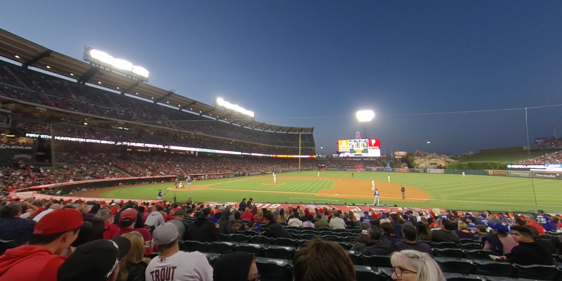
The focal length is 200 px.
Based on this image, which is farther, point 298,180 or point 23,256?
point 298,180

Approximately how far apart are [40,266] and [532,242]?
282 inches

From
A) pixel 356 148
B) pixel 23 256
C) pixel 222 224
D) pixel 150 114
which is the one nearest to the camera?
pixel 23 256

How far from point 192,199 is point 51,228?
2060cm

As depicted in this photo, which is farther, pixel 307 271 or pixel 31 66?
pixel 31 66

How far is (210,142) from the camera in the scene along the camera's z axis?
56.5m

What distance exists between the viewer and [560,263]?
4227 mm

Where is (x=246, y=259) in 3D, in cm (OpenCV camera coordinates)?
(-34, 117, 201)

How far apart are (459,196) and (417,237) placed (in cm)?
2126

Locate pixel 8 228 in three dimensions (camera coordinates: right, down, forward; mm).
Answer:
(-4726, 1536, 3553)

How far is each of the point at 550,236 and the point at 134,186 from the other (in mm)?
37560

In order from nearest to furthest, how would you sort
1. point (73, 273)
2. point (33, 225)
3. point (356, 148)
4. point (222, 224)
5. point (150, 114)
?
point (73, 273) < point (33, 225) < point (222, 224) < point (150, 114) < point (356, 148)

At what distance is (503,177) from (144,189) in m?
63.1

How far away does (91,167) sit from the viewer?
1180 inches

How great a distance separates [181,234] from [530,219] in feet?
49.4

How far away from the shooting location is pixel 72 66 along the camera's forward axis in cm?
3250

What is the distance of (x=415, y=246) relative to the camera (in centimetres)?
400

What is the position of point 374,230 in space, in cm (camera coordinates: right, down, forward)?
(206, 197, 449)

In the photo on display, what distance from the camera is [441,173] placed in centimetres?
5597

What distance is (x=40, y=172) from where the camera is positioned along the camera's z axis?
978 inches

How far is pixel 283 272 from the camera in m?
3.32

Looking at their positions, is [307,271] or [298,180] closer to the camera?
[307,271]

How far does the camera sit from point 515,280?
2.96 meters
